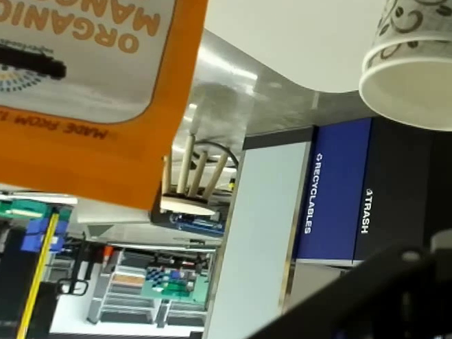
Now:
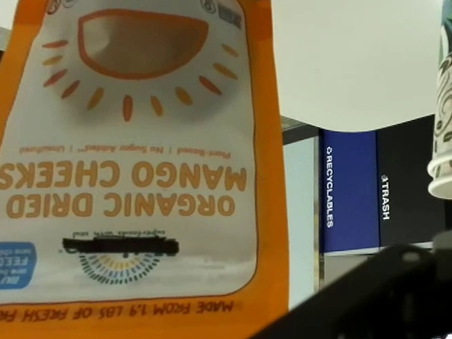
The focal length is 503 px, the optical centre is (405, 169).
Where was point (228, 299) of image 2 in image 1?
[103, 128]
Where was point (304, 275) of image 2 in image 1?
[273, 278]
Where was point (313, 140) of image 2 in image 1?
[305, 145]
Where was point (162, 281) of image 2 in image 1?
[36, 98]
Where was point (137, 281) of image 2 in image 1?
[9, 93]
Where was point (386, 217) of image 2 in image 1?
[364, 230]
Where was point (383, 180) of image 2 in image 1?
[368, 193]
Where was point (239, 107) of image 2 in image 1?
out of view
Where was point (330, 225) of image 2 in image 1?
[307, 231]
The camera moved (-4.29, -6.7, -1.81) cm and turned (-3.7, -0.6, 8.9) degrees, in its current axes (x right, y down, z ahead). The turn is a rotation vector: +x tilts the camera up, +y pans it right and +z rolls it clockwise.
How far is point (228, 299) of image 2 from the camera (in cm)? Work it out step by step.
Same point in image 1: (103, 128)
Lens distortion: small
With the camera's turn undone = (103, 128) rotated by (3.7, 0.6, -8.9) degrees = (104, 142)
Disparity in y = 142 - 299 = -157 px
Pixels from centre = 142 - 169 = -27 px
Depth = (focal length * move down - pixels from centre * move ahead) / disparity = (503 * (-6.7) - (-27) * (-1.81)) / (-157) = (-3370.1 - 48.87) / (-157) = -3418.97 / (-157) = 21.8 cm
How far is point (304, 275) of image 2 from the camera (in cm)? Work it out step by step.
Same point in image 1: (273, 278)
Lens distortion: small
With the camera's turn undone = (273, 278) rotated by (3.7, 0.6, -8.9) degrees = (296, 263)
Disparity in y = 263 - 275 = -12 px
Pixels from centre = 263 - 169 = 94 px
Depth = (focal length * move down - pixels from centre * move ahead) / disparity = (503 * (-6.7) - 94 * (-1.81)) / (-12) = (-3370.1 - (-170.14)) / (-12) = -3199.96 / (-12) = 266.7 cm
